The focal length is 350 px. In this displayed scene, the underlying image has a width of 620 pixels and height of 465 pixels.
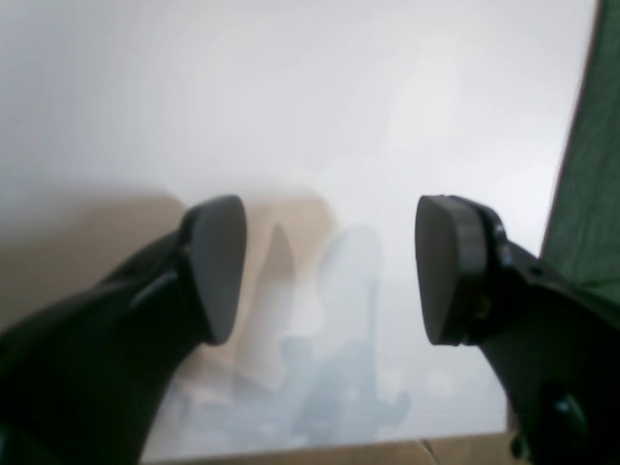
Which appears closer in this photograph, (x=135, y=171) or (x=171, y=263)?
(x=171, y=263)

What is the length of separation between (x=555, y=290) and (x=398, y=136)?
0.314 feet

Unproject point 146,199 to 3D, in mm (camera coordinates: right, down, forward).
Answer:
(-67, -13, 151)

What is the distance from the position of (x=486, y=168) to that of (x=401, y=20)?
0.224 feet

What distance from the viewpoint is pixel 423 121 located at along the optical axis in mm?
140

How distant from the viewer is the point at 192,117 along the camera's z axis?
145 millimetres

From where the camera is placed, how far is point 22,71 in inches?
5.78

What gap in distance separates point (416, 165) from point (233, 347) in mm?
111

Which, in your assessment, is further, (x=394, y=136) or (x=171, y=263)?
(x=394, y=136)

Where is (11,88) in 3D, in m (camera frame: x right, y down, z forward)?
(-0.118, -0.057, 0.148)

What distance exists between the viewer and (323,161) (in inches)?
5.67

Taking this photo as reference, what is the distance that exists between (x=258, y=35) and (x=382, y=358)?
14.3 cm

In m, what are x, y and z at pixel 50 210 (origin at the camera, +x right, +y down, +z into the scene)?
(-0.107, -0.009, 0.153)

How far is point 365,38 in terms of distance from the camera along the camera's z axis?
13.8cm

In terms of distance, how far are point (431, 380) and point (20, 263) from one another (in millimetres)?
183

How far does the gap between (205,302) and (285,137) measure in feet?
0.269

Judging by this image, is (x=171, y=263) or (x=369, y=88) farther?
(x=369, y=88)

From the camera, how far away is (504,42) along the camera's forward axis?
0.445ft

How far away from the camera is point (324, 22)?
138mm

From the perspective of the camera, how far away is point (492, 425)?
15.1cm

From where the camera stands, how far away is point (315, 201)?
0.146 metres
